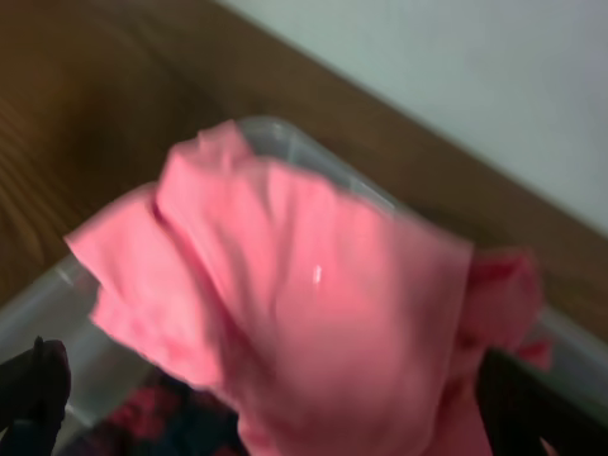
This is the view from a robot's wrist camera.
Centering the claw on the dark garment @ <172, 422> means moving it 52mm left and 109mm down.
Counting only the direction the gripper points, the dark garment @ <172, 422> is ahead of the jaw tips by 78mm.
